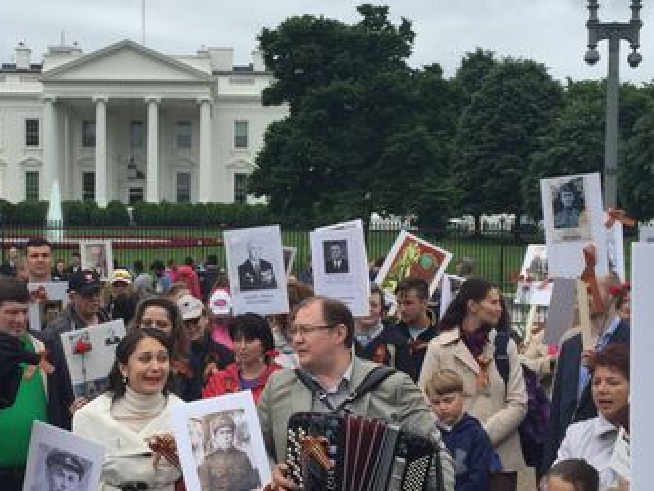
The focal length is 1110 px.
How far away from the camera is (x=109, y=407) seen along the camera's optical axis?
474 cm

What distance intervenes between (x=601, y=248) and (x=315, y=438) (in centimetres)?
363

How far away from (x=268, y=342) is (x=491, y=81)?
55383 millimetres

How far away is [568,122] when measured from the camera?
5289 centimetres

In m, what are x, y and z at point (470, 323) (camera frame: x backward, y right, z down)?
(-6.76, 0.85, 0.47)

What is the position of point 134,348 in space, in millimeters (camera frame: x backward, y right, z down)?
(-4694, -825, 443)

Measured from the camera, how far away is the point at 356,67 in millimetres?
55676

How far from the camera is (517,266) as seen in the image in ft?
89.9

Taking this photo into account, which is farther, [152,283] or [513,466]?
[152,283]

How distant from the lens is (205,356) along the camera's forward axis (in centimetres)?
815

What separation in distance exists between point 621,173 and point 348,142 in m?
15.3

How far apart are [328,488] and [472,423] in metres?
1.85

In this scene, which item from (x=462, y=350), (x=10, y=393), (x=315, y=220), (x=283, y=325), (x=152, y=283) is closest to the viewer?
(x=10, y=393)

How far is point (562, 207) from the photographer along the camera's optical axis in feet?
24.5

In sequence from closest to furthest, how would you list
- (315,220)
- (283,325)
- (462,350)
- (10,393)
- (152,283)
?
(10,393) → (462,350) → (283,325) → (152,283) → (315,220)

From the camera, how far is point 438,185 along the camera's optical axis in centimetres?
5323

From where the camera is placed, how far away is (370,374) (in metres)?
4.39

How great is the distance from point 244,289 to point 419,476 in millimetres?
5463

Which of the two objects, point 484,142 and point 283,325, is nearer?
point 283,325

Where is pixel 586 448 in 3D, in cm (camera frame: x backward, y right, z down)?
(-510, 116, 91)

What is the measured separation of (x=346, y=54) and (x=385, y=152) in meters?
5.99

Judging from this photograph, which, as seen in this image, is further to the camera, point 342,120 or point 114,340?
point 342,120

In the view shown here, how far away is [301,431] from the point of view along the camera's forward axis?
4.18 m
